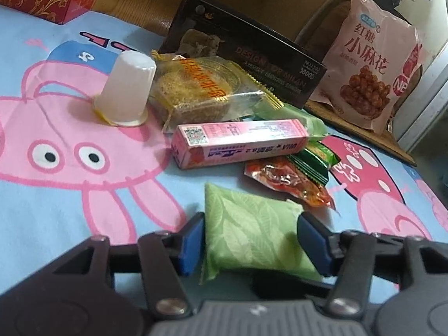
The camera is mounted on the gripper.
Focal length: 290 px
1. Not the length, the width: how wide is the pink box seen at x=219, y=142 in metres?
approx. 0.030 m
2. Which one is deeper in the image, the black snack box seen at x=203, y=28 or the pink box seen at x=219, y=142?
the black snack box
